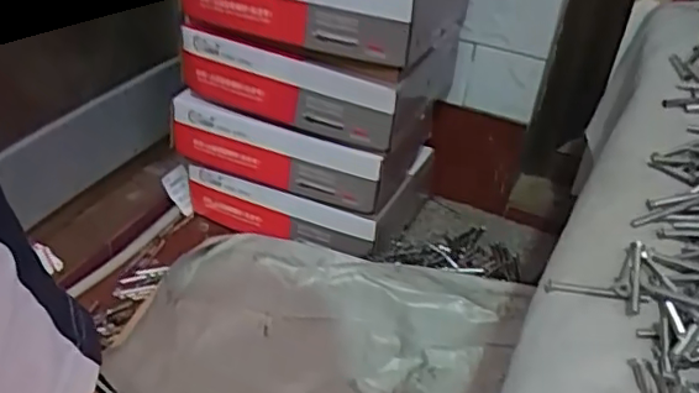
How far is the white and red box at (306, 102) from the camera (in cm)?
111.5
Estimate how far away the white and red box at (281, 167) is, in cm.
120.2
